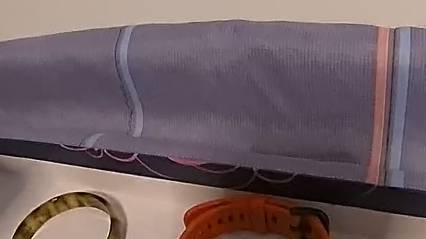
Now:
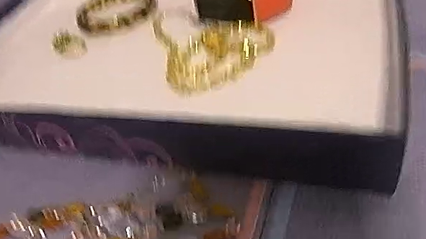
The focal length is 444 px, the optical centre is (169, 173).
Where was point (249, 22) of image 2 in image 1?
out of view
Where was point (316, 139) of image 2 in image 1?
out of view
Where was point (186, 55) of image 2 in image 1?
out of view
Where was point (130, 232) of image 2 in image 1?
out of view
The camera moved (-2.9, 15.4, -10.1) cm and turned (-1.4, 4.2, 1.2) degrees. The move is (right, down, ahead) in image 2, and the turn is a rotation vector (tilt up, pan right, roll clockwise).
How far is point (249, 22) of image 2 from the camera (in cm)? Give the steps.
Same point in image 1: out of view, so can't triangulate
Depth ≈ 25.7 cm
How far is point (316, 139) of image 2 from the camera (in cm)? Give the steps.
Same point in image 1: out of view, so can't triangulate
Depth ≈ 15.1 cm
